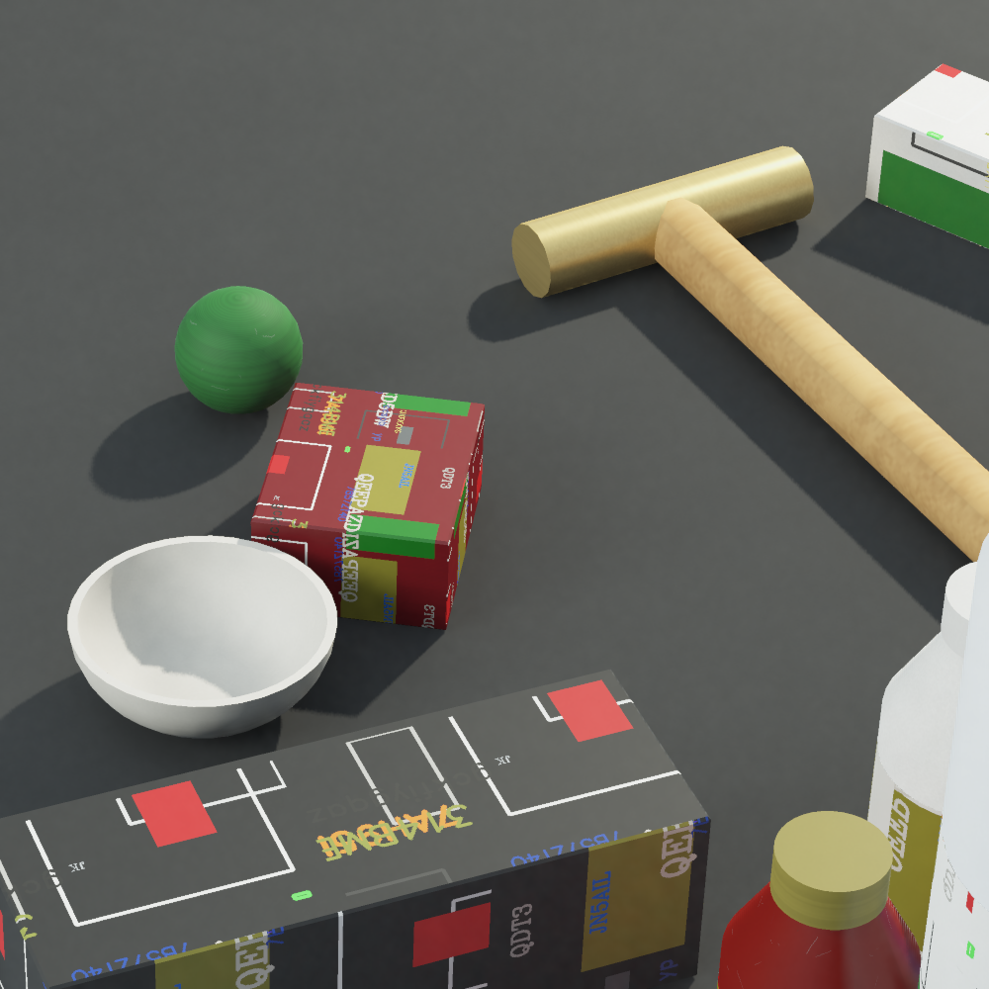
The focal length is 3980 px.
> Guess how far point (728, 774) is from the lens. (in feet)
3.9 ft or so.
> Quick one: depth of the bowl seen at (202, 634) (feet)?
It's 4.1 ft away.
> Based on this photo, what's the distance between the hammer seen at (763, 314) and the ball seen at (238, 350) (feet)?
Just about 0.6 ft.
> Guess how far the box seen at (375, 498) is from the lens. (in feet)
Its depth is about 4.1 ft.
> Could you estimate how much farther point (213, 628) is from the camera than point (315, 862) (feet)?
About 0.5 ft further away.
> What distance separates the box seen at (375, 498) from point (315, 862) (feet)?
It comes to 0.6 ft.
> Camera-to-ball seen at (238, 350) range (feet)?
Close to 4.3 ft.
